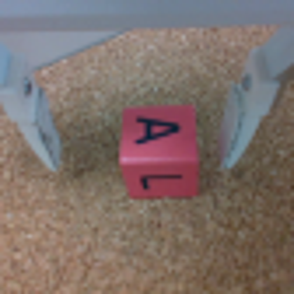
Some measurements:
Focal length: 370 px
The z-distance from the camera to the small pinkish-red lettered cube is 17cm.
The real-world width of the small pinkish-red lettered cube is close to 4cm.
